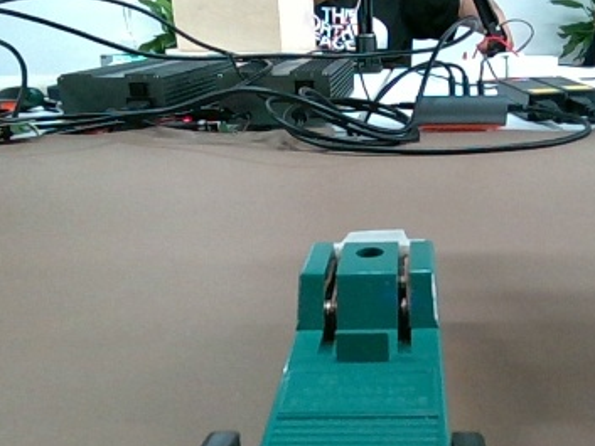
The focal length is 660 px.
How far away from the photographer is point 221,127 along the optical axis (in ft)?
2.194

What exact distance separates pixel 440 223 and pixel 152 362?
19.1 centimetres

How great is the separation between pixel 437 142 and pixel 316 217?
22.3 centimetres

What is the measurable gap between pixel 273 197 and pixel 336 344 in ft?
0.874

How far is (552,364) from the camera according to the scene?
0.720 ft

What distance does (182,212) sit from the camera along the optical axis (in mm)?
426

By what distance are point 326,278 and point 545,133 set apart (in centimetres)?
44.8

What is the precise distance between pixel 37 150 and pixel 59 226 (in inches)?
9.84

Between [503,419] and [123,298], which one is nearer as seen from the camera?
[503,419]

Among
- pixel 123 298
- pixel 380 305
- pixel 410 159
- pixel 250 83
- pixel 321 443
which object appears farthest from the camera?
pixel 250 83

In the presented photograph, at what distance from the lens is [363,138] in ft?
1.869

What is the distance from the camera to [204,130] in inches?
26.60

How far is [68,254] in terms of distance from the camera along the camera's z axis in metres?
0.366

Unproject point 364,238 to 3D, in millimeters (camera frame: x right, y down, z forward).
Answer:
(25, 6, 240)

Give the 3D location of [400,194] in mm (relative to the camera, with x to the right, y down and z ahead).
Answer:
(69, -19, 431)

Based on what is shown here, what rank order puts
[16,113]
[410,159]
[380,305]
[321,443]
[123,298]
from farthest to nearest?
1. [16,113]
2. [410,159]
3. [123,298]
4. [380,305]
5. [321,443]

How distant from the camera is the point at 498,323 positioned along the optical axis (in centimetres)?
25.2

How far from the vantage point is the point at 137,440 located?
0.671ft

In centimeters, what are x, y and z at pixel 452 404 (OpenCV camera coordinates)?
(5.0, 5.9, 20.4)

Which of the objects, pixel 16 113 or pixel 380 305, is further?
pixel 16 113

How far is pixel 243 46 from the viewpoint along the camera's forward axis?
114.0cm

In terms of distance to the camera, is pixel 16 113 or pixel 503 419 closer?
pixel 503 419

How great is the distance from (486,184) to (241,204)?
0.166 metres
